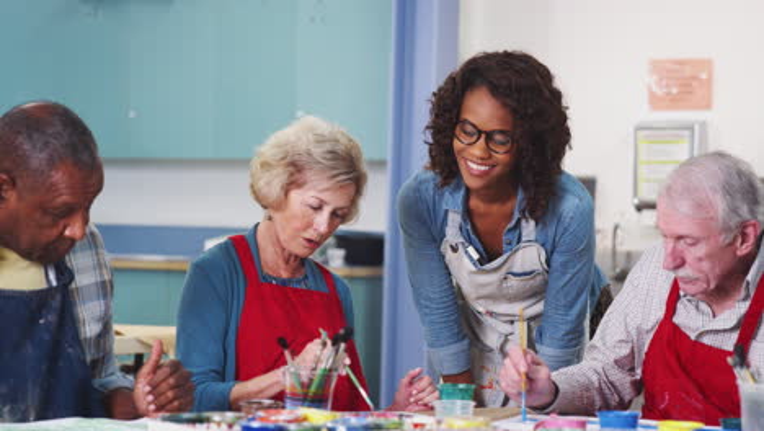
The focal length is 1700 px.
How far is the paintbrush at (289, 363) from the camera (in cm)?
261.8
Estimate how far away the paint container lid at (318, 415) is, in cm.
254.4
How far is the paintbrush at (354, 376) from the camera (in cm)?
270.9
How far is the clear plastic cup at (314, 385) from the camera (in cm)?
261.9
